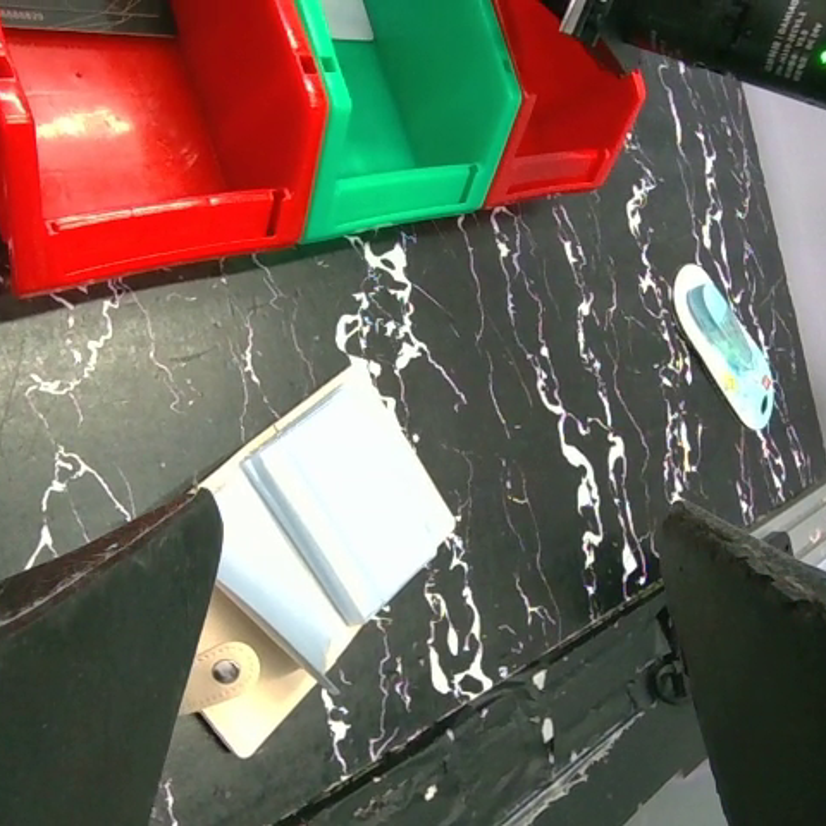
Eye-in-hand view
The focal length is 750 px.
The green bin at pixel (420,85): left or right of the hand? left
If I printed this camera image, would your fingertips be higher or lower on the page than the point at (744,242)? lower
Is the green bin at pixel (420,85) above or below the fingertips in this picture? above
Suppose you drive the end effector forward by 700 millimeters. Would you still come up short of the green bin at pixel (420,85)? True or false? false
